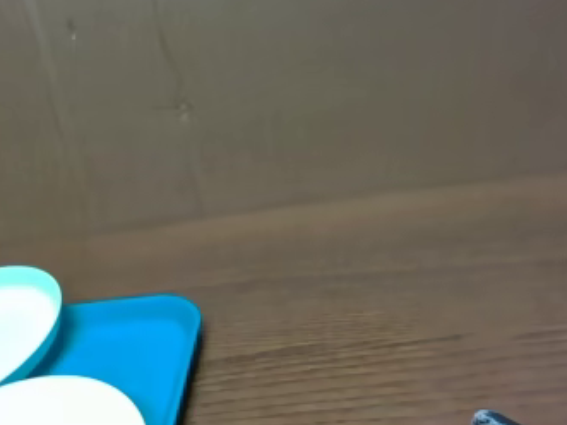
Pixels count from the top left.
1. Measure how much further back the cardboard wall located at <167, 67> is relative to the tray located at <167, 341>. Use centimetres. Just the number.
17.3
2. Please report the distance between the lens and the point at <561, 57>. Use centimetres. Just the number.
56.6
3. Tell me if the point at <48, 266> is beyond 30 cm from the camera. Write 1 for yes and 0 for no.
1
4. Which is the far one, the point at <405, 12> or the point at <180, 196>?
point at <180, 196>
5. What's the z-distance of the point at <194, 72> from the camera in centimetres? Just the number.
59.9
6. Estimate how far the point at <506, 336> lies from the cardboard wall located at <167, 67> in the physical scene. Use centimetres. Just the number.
42.0
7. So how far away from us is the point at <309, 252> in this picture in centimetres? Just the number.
52.8
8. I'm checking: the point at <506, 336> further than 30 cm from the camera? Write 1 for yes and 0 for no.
1
